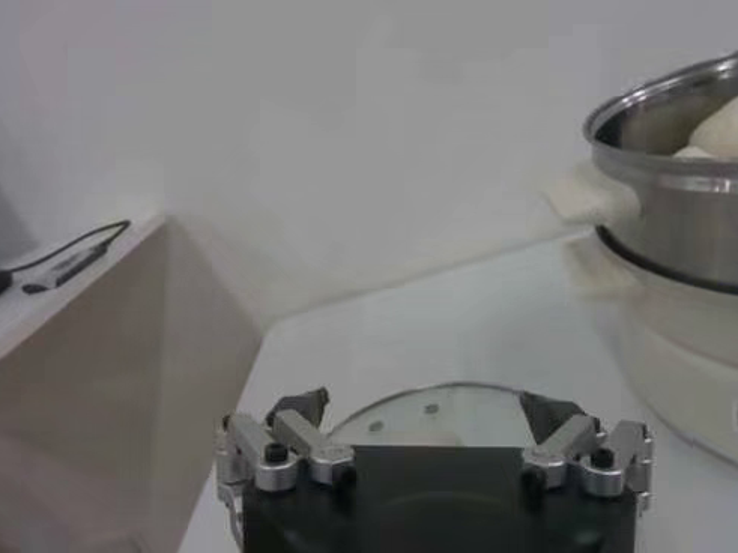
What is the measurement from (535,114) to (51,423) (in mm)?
916

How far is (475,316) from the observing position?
57.9 centimetres

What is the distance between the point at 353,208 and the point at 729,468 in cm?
50.5

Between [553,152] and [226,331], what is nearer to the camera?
[553,152]

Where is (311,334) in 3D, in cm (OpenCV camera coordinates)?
(-7.5, 7.8, 67.3)

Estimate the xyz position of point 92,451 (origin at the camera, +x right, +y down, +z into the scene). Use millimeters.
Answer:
(-485, 308, 903)

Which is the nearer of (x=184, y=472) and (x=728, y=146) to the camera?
(x=728, y=146)

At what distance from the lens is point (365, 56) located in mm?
596

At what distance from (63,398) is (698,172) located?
0.948 metres

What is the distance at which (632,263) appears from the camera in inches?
11.82

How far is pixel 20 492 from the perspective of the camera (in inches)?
37.58

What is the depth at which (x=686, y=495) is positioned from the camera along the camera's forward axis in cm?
31.1

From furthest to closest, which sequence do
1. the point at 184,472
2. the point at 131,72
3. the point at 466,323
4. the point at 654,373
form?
the point at 184,472 → the point at 131,72 → the point at 466,323 → the point at 654,373

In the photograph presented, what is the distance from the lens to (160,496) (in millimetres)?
950

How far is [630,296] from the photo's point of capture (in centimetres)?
31.4

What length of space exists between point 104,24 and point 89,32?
22 mm

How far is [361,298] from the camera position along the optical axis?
71.5cm
